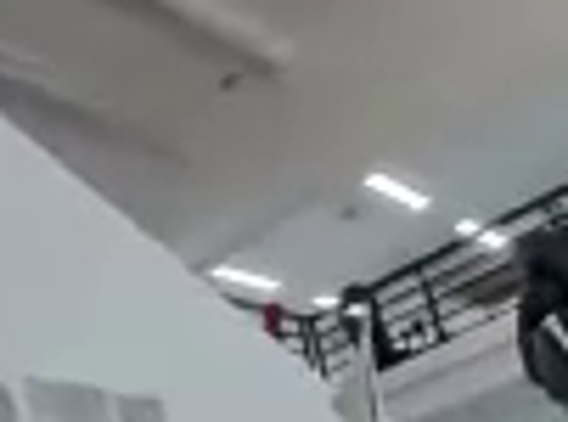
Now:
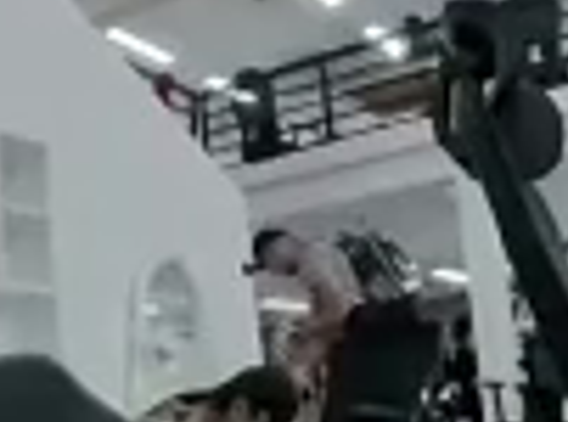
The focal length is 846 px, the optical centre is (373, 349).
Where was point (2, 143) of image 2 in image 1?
[120, 403]
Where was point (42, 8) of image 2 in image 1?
[140, 265]
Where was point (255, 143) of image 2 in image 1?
[368, 356]
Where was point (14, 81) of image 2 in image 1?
[121, 345]
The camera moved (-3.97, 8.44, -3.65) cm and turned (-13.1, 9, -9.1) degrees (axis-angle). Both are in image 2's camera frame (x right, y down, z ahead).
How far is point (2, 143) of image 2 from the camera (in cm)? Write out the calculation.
Match in image 1: (120, 403)
Lens distortion: too large to triangulate
Depth ≈ 310.5 cm
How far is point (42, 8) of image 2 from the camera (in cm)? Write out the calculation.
Match in image 1: (140, 265)
Lens distortion: too large to triangulate
Depth ≈ 352.0 cm
